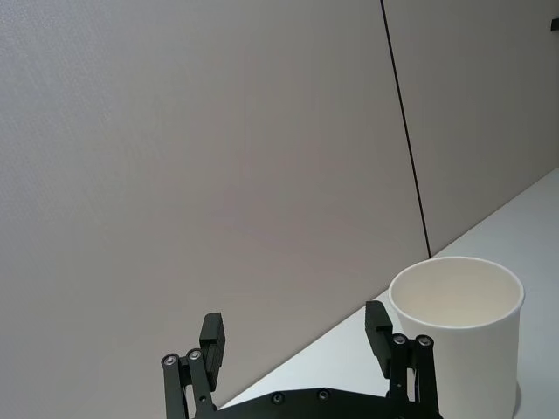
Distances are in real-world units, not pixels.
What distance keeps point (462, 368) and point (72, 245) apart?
0.295 meters

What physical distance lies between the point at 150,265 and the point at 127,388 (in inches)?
4.18

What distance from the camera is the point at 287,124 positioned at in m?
0.351

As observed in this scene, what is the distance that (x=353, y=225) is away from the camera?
40.9cm

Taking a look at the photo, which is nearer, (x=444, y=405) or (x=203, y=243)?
(x=444, y=405)

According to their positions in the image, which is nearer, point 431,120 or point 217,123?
point 217,123

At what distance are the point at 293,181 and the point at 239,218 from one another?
7.0cm

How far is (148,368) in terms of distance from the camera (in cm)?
30.0

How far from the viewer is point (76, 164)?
0.260 meters

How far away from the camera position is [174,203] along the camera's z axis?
0.986 ft

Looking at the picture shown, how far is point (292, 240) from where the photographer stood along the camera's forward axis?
368 millimetres

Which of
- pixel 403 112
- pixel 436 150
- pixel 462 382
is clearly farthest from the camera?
pixel 436 150

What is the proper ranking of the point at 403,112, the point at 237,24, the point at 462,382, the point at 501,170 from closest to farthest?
the point at 462,382 < the point at 237,24 < the point at 403,112 < the point at 501,170

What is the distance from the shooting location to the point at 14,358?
24.9 cm

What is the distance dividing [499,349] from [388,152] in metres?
0.256

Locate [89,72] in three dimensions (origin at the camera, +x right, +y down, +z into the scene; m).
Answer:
(-0.145, -0.101, 0.259)

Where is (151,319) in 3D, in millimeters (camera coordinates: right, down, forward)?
(-113, 101, 298)

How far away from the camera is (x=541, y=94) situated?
1.958 feet

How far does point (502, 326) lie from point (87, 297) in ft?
0.984

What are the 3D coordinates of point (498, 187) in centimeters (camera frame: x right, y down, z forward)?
(35.5, -2.8, 55.8)

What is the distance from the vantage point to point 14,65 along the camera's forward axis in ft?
0.773

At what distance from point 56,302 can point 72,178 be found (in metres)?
0.095

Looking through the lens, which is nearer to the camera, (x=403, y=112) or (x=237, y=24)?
(x=237, y=24)
